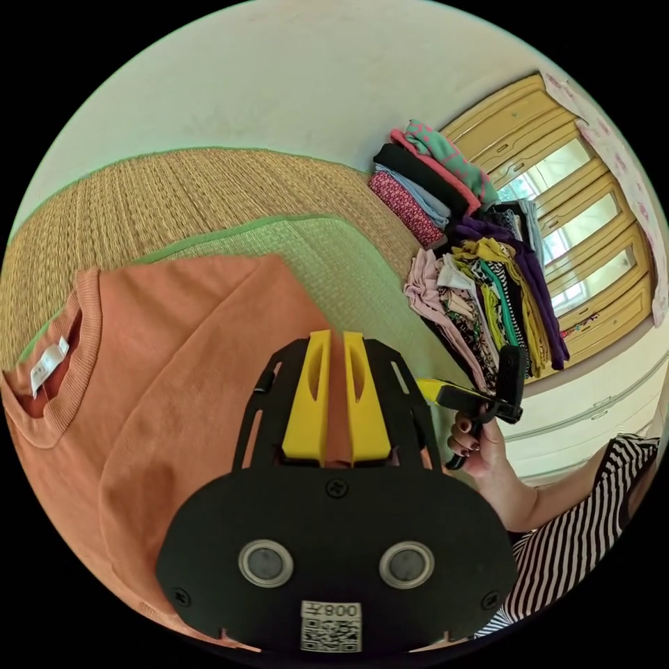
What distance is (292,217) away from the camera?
1.347 feet

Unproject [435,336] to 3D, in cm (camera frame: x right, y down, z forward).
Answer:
(32.5, -1.6, 59.8)

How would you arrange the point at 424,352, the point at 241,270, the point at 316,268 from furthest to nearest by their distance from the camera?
the point at 424,352 > the point at 316,268 > the point at 241,270

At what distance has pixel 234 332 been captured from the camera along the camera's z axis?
0.220 meters

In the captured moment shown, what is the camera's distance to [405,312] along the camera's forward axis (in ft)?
1.752

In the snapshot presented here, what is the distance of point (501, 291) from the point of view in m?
0.494

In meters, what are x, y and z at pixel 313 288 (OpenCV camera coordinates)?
(-0.043, -0.099, 0.355)

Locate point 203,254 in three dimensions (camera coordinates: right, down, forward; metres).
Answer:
(-0.213, -0.141, 0.255)

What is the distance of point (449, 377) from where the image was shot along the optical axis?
57.6 centimetres

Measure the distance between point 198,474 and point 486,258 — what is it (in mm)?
825

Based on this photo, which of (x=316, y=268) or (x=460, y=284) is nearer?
(x=316, y=268)

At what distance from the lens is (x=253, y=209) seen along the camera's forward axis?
1.154ft

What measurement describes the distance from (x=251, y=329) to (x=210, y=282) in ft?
0.292

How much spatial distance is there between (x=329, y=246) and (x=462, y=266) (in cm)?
54.6

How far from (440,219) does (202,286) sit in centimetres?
114.0

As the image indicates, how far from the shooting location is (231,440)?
0.611 ft

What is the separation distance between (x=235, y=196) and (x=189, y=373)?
0.402 metres

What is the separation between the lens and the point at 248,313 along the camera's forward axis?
23.8 cm

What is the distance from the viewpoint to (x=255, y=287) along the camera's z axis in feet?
0.832

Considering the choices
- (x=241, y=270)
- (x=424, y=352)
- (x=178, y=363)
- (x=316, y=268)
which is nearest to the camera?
(x=178, y=363)

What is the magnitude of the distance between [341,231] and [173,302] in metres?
0.469

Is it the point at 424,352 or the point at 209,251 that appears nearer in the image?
the point at 209,251
